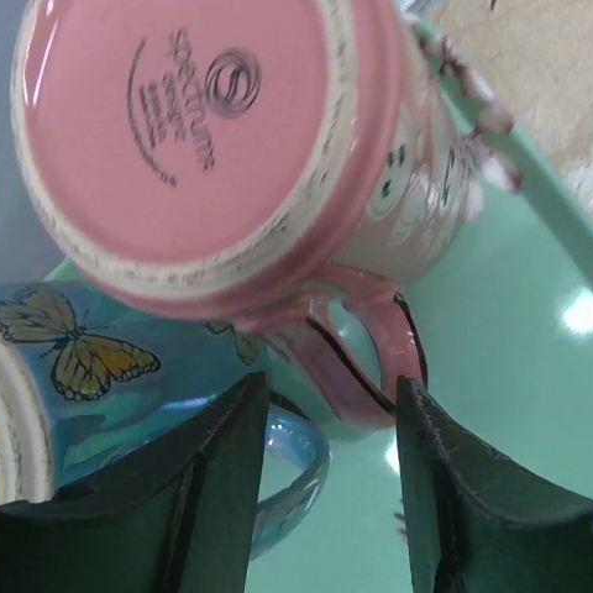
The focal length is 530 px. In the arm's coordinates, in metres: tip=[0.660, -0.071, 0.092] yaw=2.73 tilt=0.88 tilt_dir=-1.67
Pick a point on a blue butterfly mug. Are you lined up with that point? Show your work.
Blue butterfly mug: at (6, 383)
Going straight down, the gripper lands at: (330, 388)
Offset right in the picture ≈ -0.047 m
Offset up in the picture ≈ 0.007 m
Picture right, in the arm's axes = (cos(yaw), sin(yaw)) = (cos(2.73), sin(2.73)) = (-0.916, 0.400)
Picture up, in the arm's axes = (-sin(yaw), cos(yaw)) = (-0.400, -0.916)
Move = offset right × picture right + offset up × picture up = -0.047 × (-0.916, 0.400) + 0.007 × (-0.400, -0.916) = (0.040, -0.025) m
Goal = tip + move = (0.660, -0.071) + (0.040, -0.025) = (0.700, -0.096) m
Length of the move = √(0.040² + (-0.025)²) = 0.047 m
Lined up (within 0.02 m)? 0.047 ≥ 0.02, so no
